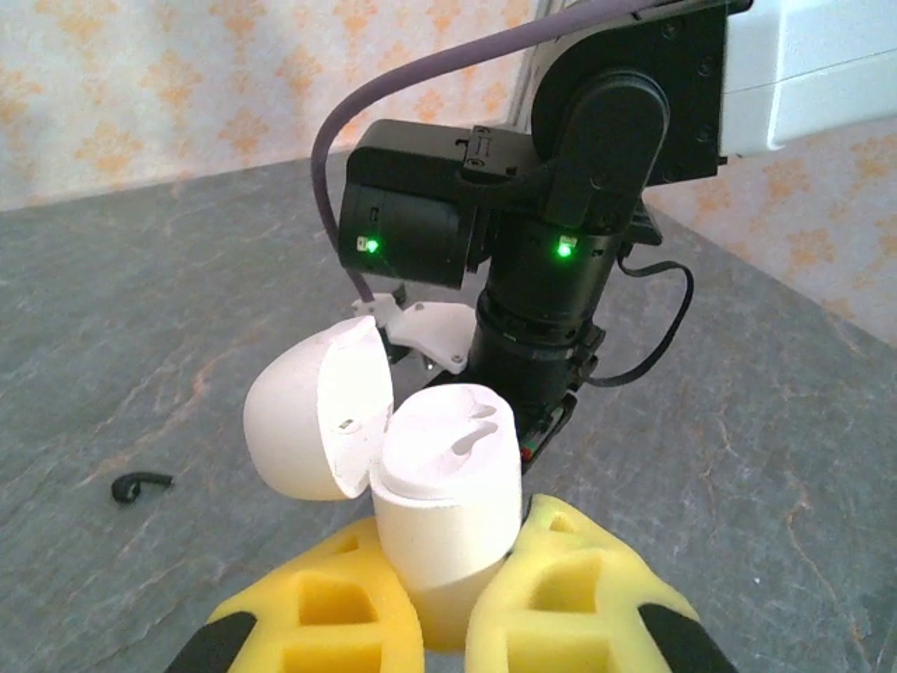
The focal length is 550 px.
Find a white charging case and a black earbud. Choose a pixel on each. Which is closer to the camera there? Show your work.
White charging case: pixel (446, 484), depth ≈ 6.8 cm
Black earbud: pixel (125, 488), depth ≈ 31.9 cm
Compare the depths: 6.8 < 31.9
Closer to the camera: white charging case
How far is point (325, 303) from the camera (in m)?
0.487
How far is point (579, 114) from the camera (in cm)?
18.3
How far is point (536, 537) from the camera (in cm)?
7.5
